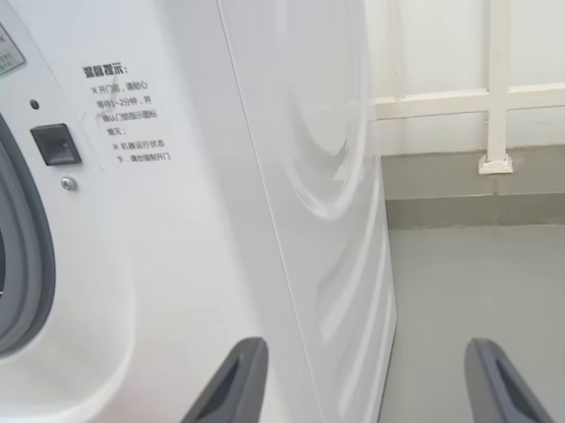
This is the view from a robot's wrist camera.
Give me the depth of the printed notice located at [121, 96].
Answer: 22.1 centimeters
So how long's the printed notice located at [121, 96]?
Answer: 4.6 centimeters
